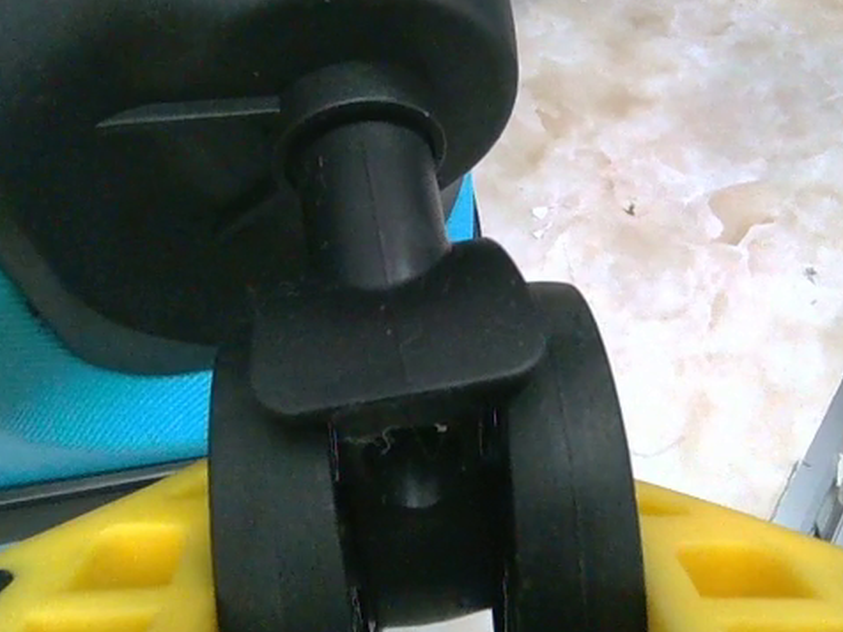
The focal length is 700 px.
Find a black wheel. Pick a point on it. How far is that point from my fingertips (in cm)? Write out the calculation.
Where the fingertips would meet: at (438, 504), depth ≈ 9.4 cm
Black wheel: at (572, 606), depth ≈ 6.3 cm
Forward = object depth - fingertip depth = 6.3 - 9.4 = -3.1 cm
Right of the fingertips ≈ 1.2 cm
Down from the fingertips ≈ -0.2 cm
Total distance = √(forward² + right² + down²) = √((-3.1)² + 1.2² + (-0.2)²) = 3.3 cm
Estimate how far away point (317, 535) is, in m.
0.062
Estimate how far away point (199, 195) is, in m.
0.093
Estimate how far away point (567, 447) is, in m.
0.067
